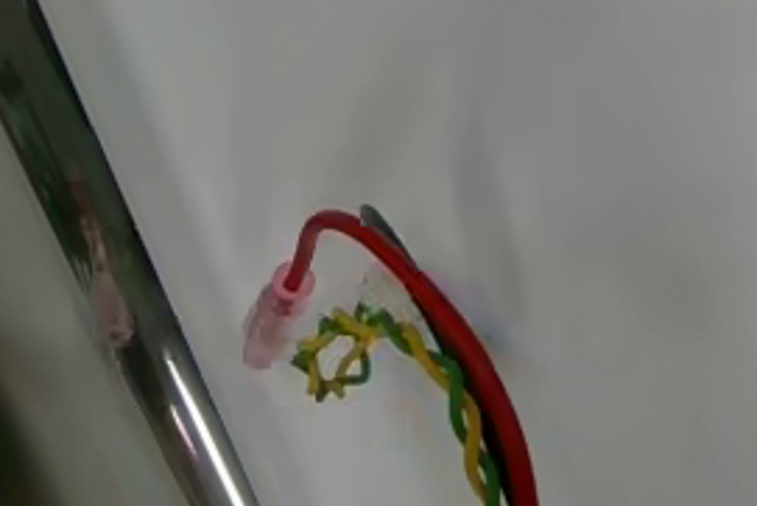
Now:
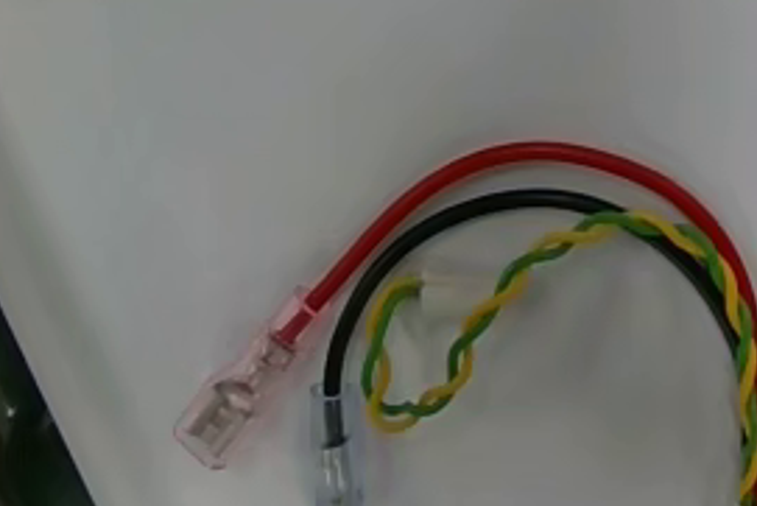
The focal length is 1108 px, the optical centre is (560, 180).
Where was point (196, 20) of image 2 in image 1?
out of view
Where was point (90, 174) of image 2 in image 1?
[180, 49]
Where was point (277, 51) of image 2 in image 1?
out of view
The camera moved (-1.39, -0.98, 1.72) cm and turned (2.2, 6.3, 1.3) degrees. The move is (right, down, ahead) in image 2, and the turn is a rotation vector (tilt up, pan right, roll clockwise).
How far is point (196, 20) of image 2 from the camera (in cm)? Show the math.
In image 1: out of view, so can't triangulate
Depth by eye ≈ 11.3 cm
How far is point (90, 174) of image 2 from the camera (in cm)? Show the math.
In image 1: (180, 49)
Lens distortion: small
Without the rotation = (180, 49) rotated by (-2.2, -6.3, -1.3) degrees = (37, 97)
Shift in y = 97 - 174 = -77 px
Pixels from centre = 97 - 180 = -83 px
Depth = (focal length × move down - pixels from centre × move ahead) / shift = (1108 × (-0.98) - (-83) × 1.72) / (-77) = (-1085.84 - (-142.76)) / (-77) = -943.08 / (-77) = 12.2 cm
